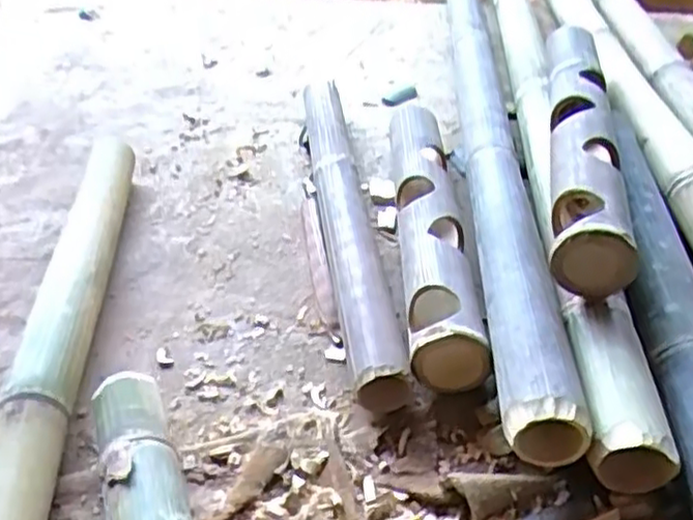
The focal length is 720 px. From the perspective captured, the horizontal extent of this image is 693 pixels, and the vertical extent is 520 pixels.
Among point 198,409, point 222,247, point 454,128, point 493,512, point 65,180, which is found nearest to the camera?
point 493,512

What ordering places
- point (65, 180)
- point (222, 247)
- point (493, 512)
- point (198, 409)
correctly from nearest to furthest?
point (493, 512)
point (198, 409)
point (222, 247)
point (65, 180)

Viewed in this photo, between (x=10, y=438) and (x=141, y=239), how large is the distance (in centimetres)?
35.5

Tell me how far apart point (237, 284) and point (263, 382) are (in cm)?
16.0

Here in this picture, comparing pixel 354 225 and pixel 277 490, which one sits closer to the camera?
pixel 277 490

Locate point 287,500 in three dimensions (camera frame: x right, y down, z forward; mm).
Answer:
(-50, 204, 610)

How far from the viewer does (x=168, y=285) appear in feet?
2.739

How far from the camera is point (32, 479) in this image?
0.572 meters

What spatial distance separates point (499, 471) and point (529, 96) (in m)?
0.626

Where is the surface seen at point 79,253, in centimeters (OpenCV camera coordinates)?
(-30.5, -0.8, 81.3)

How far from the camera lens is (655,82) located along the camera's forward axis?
1.108 m

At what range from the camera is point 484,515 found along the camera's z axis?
58.4 centimetres

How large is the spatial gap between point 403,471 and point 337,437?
0.223ft

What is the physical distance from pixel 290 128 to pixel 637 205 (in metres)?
0.561

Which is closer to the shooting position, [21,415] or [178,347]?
[21,415]

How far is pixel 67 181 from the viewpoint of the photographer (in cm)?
99.4

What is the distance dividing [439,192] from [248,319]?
269mm

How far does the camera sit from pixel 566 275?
0.664 meters

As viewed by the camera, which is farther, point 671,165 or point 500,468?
point 671,165

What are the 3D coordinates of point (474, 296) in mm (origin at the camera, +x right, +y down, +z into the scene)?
(129, 37, 728)

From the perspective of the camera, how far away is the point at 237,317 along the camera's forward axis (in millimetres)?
782

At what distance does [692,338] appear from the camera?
2.079 ft

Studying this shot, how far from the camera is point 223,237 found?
91.2 centimetres
